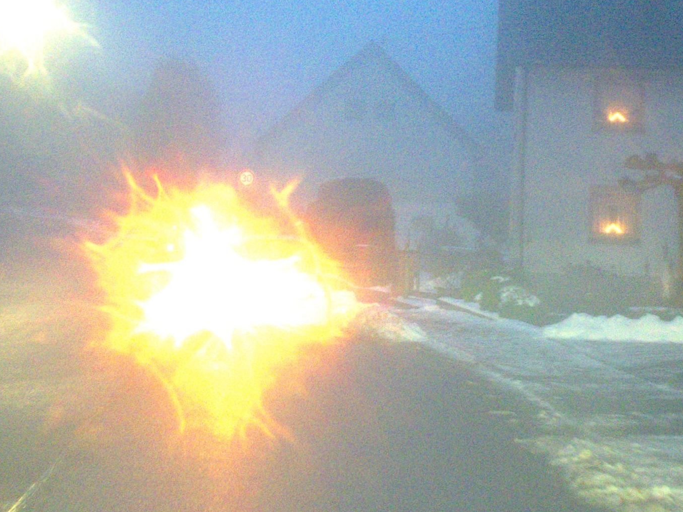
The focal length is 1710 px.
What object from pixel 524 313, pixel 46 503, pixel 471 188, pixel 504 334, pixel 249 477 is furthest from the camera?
pixel 471 188

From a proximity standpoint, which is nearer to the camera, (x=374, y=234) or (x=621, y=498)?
(x=621, y=498)

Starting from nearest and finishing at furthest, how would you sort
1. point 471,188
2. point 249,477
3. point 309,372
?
point 249,477
point 309,372
point 471,188

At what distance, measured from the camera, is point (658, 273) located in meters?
41.6

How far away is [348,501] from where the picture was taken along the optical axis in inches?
383

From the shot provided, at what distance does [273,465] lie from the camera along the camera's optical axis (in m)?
11.1

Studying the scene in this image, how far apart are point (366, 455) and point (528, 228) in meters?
30.6

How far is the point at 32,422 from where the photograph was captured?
13.4 metres

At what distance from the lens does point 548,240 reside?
41.9m

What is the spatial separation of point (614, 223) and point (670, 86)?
361 cm

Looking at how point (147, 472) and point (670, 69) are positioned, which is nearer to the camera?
point (147, 472)

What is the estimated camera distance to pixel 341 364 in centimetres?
2084

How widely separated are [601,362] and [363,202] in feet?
80.9

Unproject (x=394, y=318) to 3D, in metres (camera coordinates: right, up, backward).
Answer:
(0.72, -0.85, -23.43)

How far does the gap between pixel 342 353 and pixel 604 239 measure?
21971 mm

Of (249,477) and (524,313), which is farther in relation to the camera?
(524,313)

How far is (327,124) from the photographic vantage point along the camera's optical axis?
73.5 meters

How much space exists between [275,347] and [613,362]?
419 centimetres

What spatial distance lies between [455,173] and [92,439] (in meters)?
61.4

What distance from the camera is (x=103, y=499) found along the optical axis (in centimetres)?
972

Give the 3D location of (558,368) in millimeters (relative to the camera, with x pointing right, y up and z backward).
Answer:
(2378, -1227, -18701)

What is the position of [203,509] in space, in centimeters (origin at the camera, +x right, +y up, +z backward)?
(-76, -139, -944)

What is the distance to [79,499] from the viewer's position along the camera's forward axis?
9.65 metres
